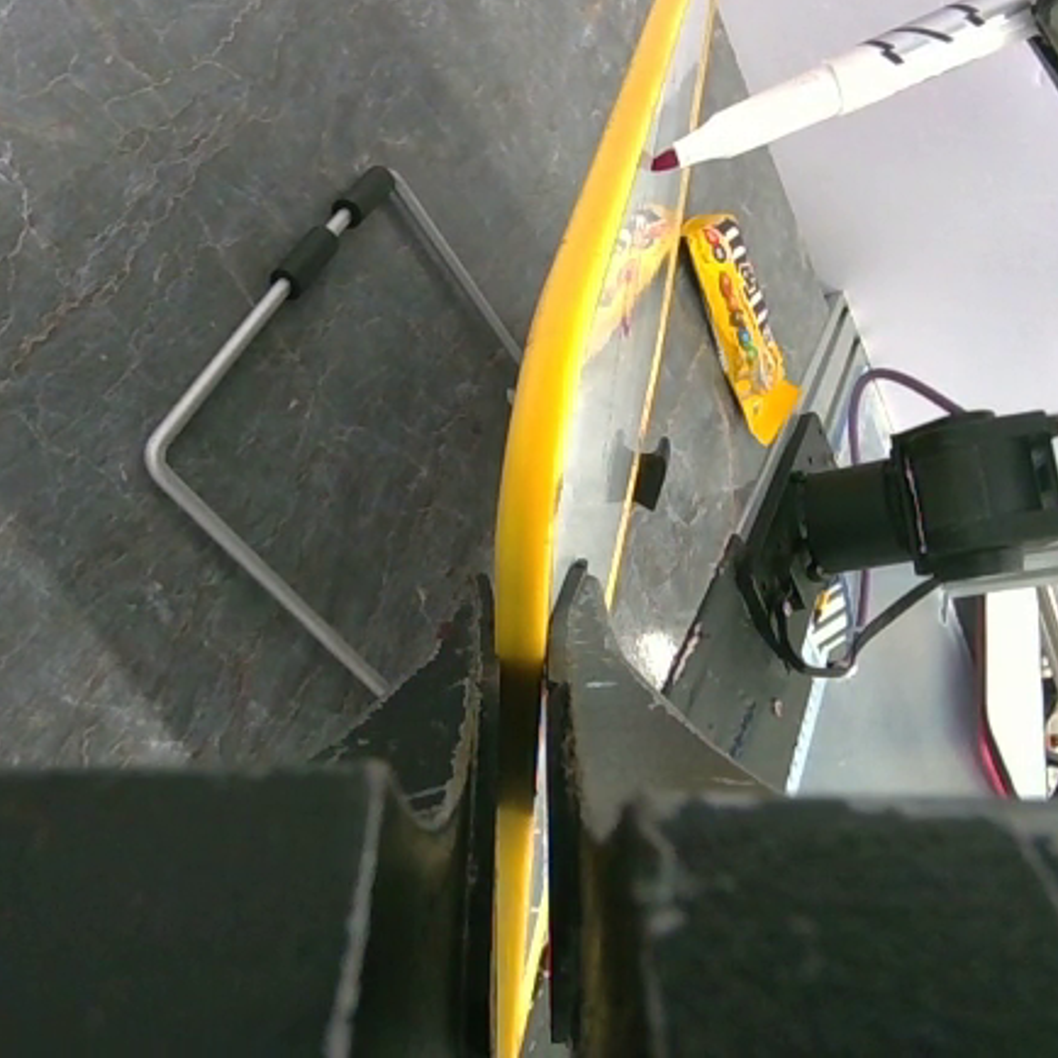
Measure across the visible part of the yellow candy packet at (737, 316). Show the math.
Actual size ≈ 14.1 cm
Opposite edges: (701, 217), (779, 430)
Size in pixels = sqrt((779 - 701)^2 + (430 - 217)^2) = 227 px
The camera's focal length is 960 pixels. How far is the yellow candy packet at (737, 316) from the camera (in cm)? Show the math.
Depth = focal length * actual size / size in pixels = 960 * 14.1 / 227 = 59.6 cm
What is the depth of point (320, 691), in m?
0.262
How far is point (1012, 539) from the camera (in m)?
0.485
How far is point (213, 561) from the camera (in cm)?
24.2
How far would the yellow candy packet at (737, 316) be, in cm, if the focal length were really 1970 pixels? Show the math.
Depth = focal length * actual size / size in pixels = 1970 * 14.1 / 227 = 122.4 cm
